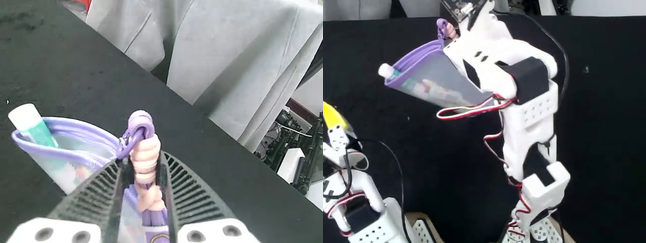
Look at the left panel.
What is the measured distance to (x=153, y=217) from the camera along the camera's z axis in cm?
13.4

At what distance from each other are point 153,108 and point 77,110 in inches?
5.97

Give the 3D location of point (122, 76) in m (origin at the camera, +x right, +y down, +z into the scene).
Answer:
(-0.081, -0.097, 0.517)

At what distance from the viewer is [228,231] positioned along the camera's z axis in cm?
8.1

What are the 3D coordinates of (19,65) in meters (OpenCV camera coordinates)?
(-0.283, -0.109, 0.468)

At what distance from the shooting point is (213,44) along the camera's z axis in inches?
21.29

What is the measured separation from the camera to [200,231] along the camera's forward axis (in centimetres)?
7.8

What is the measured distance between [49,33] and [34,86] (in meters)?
0.167

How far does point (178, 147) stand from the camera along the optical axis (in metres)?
0.448

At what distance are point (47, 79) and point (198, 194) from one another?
454 millimetres

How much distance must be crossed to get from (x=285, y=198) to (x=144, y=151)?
0.428 meters

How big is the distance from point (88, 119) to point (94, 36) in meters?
0.248

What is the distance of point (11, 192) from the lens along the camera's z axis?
338mm

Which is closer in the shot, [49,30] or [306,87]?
[49,30]

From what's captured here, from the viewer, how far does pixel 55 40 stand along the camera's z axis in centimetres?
53.3

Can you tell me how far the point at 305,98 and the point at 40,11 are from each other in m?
1.839

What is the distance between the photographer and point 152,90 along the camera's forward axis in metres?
0.514

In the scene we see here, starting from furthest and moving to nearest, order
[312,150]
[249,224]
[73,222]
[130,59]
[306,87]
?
[306,87] → [312,150] → [130,59] → [249,224] → [73,222]

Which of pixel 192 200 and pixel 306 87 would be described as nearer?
pixel 192 200

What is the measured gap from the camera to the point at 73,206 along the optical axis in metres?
0.090

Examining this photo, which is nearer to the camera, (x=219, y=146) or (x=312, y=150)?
(x=219, y=146)

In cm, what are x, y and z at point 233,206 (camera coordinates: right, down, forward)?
(13.3, 15.5, 41.1)

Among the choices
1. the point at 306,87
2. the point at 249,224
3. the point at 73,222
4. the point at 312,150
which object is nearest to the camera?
the point at 73,222
